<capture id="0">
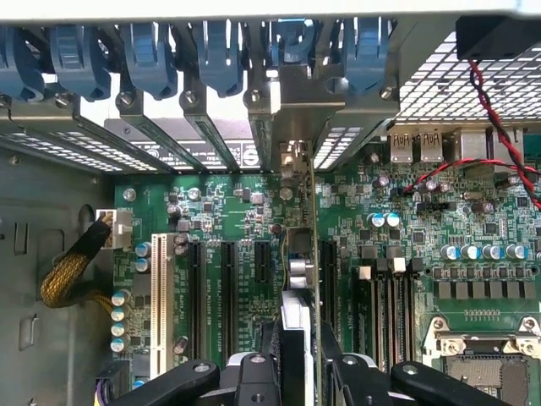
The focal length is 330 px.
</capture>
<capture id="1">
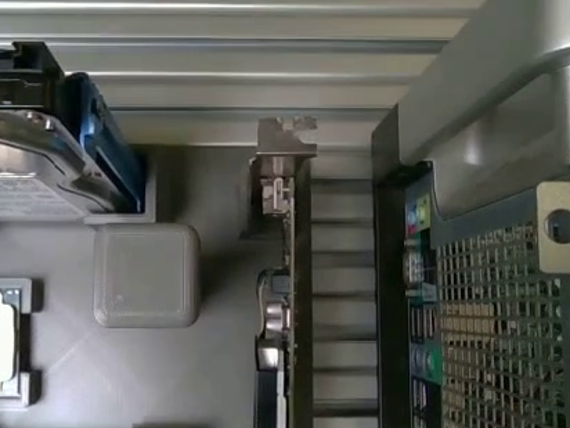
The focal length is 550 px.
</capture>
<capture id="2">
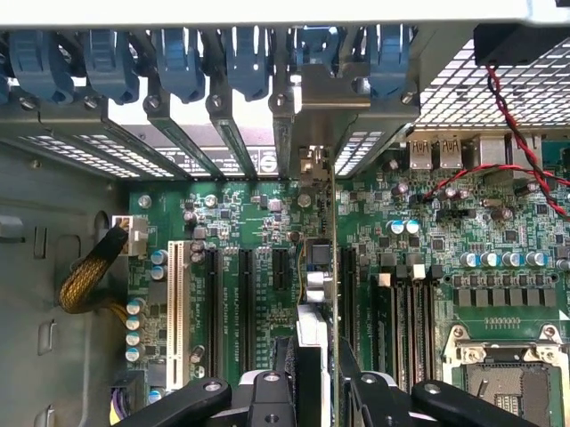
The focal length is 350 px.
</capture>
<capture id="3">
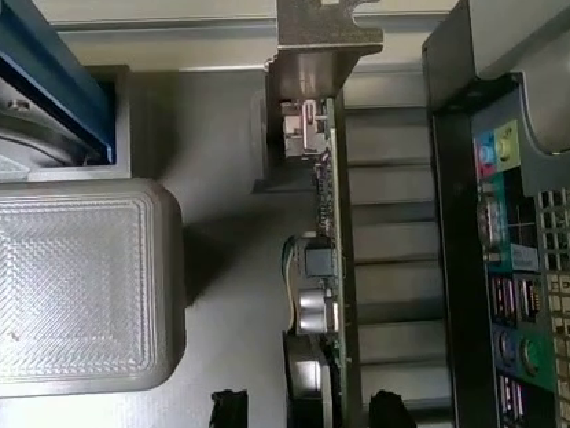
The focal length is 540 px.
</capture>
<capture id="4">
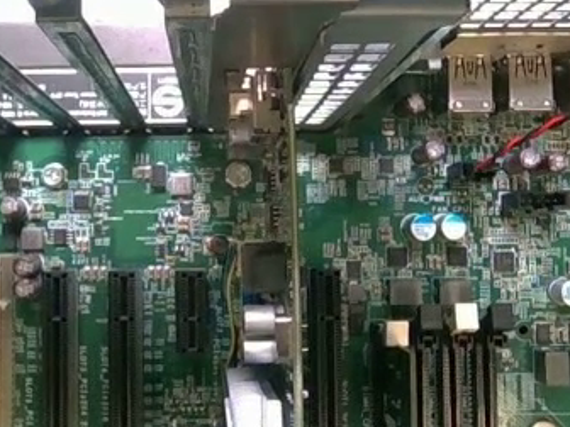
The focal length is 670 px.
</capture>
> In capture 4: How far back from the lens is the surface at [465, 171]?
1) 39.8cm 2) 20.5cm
2
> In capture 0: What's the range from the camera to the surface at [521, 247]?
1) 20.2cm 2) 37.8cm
1
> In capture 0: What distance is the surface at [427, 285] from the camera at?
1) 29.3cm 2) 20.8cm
2
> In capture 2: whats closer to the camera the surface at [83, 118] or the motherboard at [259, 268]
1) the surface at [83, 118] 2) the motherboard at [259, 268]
1
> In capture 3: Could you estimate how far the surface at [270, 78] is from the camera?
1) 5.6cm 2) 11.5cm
2
